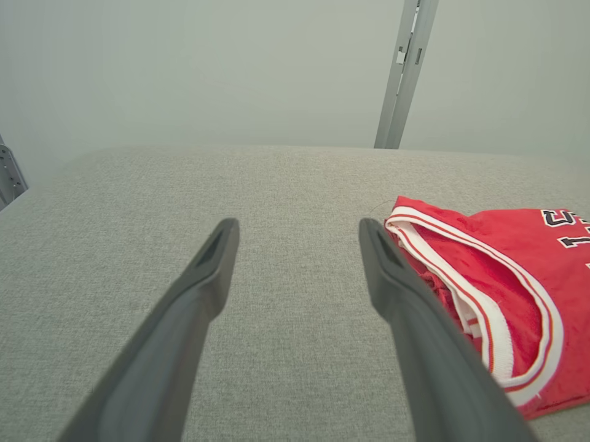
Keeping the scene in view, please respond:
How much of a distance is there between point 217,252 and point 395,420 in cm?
16.5

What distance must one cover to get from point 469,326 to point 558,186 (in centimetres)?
34.9

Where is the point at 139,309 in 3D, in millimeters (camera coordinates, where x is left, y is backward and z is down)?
(113, -216, 64)

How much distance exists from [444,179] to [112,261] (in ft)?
1.292

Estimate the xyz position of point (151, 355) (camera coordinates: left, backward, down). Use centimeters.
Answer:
(2.8, -5.9, 2.7)

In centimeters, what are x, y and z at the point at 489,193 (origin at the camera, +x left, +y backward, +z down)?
(-24.5, -37.6, -3.5)

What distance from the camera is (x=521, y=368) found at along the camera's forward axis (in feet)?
0.593

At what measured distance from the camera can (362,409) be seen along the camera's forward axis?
7.11 inches

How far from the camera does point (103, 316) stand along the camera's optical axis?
8.24 inches

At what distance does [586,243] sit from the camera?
10.20 inches

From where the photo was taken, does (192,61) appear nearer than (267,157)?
No

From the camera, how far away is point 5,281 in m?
0.228

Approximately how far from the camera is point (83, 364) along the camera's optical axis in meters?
0.184

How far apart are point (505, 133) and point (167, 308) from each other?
0.993 metres

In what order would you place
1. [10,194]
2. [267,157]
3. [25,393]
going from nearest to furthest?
[25,393], [267,157], [10,194]

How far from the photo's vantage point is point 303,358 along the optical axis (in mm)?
199

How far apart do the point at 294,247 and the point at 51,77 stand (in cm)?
75.0

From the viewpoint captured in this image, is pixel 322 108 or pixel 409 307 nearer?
pixel 409 307

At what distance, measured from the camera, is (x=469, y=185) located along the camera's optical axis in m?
0.387

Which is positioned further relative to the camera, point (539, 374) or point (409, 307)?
point (539, 374)

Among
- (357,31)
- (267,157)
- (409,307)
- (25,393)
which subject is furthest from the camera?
(357,31)

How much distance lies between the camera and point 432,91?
2.398ft

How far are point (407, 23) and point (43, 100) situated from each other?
33.66 inches
